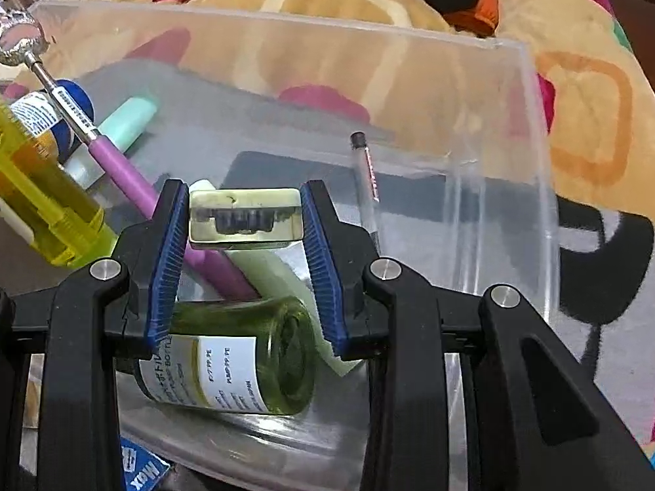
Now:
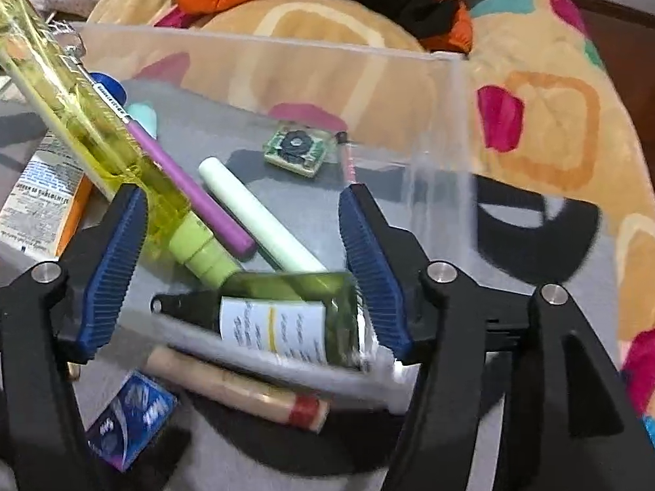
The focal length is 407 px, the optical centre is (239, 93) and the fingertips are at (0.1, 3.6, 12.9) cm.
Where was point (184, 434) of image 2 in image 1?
out of view
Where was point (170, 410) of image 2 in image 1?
[161, 475]
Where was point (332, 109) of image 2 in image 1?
[350, 93]
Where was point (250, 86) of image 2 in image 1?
[257, 66]
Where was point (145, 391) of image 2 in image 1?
[134, 454]
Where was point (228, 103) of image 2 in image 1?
[233, 86]
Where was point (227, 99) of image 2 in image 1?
[231, 81]
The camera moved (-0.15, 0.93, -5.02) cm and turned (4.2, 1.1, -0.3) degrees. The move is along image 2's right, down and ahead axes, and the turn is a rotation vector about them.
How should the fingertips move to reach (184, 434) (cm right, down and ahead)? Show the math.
In image 1: out of view, so can't triangulate
Depth ≈ 13.5 cm
Right of the camera ≈ -2.5 cm
Down from the camera ≈ 15.6 cm
Offset = (right, down, depth) − fingertips = (-2.5, 15.6, 13.5) − (0.1, 3.6, 12.9) = (-2.6, 12.0, 0.6) cm
If I closed now, would that point be between the fingertips? no
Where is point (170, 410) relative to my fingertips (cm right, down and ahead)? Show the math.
In image 1: (161, 475)
Lens distortion: too large to triangulate
Depth ≈ 13.9 cm
Right of the camera ≈ -3.1 cm
Down from the camera ≈ 14.2 cm
Offset = (right, down, depth) − fingertips = (-3.1, 14.2, 13.9) − (0.1, 3.6, 12.9) = (-3.2, 10.6, 1.0) cm
If I closed now, would that point be between the fingertips? no
